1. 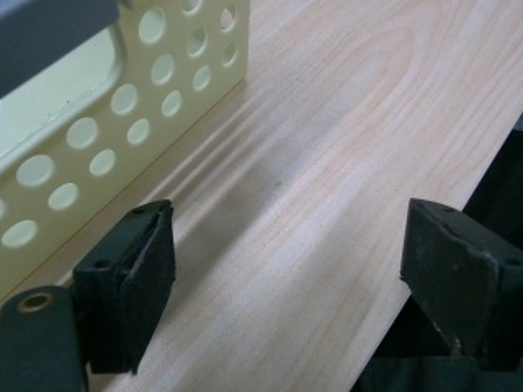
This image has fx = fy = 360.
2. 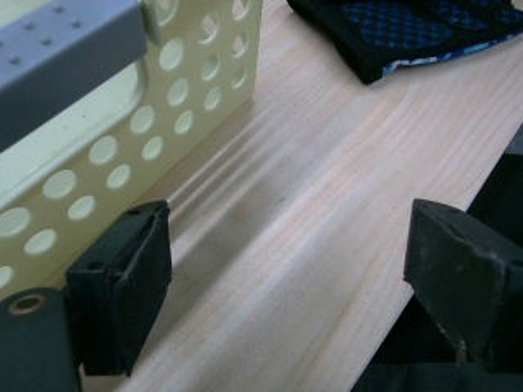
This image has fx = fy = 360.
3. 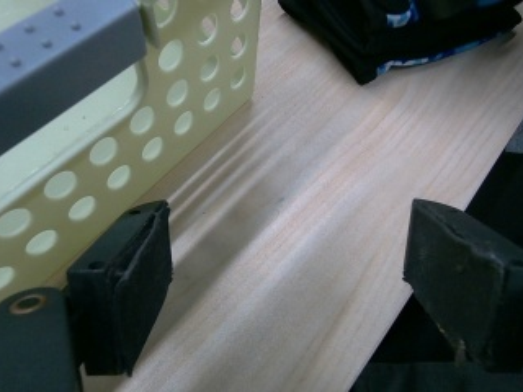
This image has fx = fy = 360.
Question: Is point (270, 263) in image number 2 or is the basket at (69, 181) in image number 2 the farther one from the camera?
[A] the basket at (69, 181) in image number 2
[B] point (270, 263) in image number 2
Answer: [B] point (270, 263) in image number 2

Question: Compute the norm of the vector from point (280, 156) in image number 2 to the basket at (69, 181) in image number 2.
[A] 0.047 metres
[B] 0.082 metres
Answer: [B] 0.082 metres

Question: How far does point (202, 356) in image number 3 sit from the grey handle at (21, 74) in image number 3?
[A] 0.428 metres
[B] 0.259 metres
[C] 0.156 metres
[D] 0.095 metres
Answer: [D] 0.095 metres

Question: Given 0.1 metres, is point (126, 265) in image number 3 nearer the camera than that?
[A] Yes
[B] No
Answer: [A] Yes

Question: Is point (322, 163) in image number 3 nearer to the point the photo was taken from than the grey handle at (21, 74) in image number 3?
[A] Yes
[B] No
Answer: [B] No

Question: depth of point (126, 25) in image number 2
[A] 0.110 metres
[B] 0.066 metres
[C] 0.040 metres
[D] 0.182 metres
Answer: [B] 0.066 metres

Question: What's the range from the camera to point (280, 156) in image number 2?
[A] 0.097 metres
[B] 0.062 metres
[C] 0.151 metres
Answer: [C] 0.151 metres

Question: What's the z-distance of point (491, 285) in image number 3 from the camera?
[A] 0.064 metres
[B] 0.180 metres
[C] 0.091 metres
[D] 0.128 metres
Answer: [A] 0.064 metres

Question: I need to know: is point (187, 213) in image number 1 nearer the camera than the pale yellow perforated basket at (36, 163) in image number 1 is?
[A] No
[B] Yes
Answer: [A] No

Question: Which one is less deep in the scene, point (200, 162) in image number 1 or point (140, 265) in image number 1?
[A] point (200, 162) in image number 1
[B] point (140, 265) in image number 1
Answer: [B] point (140, 265) in image number 1

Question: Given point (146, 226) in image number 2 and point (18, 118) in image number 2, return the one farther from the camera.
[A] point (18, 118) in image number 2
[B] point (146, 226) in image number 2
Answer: [B] point (146, 226) in image number 2

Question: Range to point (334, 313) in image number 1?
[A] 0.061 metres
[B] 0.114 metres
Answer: [B] 0.114 metres

